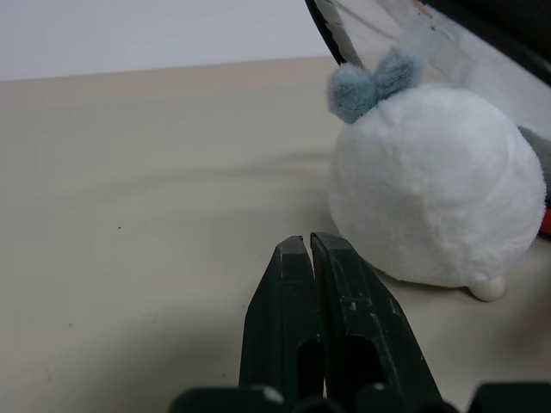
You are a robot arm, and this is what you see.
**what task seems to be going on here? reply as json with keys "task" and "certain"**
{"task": "possibly reaching for or moving near a fluffy white plush toy", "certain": false}

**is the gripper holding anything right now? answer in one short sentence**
no, its black jaws look closed with nothing held between them.

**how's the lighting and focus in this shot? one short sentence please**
the light is soft and a bit dim, and the picture is slightly blurry.

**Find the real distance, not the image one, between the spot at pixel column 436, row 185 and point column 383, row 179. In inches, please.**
around 0.7 inches

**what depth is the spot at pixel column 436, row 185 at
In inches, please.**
around 4.4 inches

